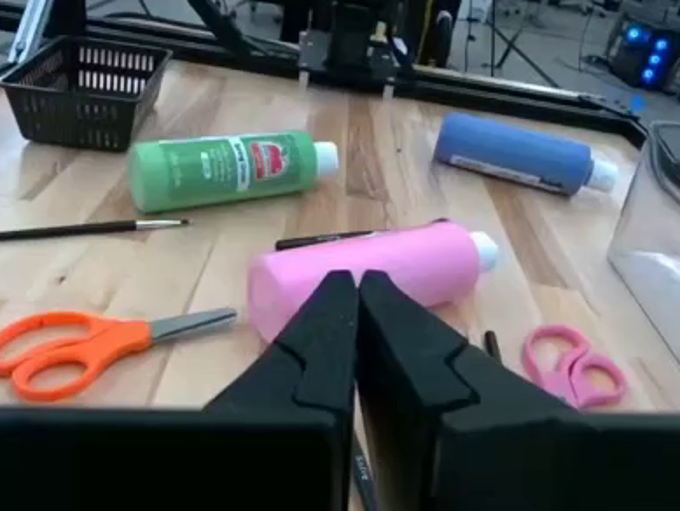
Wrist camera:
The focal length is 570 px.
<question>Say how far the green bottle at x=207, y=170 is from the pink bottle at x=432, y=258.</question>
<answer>16.5 cm.</answer>
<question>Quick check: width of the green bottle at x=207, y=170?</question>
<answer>4.7 cm.</answer>
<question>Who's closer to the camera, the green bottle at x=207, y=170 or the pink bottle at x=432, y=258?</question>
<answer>The pink bottle.</answer>
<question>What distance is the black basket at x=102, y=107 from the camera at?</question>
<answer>44.6 cm.</answer>
